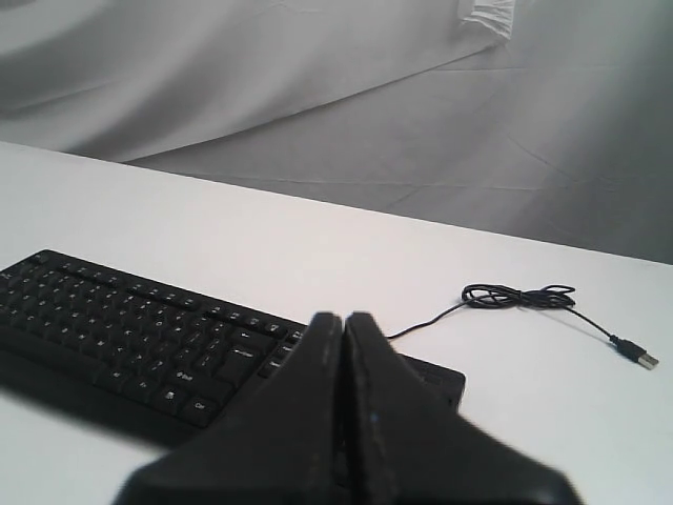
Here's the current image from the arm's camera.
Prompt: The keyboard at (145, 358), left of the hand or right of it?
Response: left

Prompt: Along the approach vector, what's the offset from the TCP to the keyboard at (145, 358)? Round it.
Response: 24 centimeters

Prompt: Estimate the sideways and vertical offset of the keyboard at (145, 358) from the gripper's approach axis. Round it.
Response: left: 14 centimeters, down: 15 centimeters

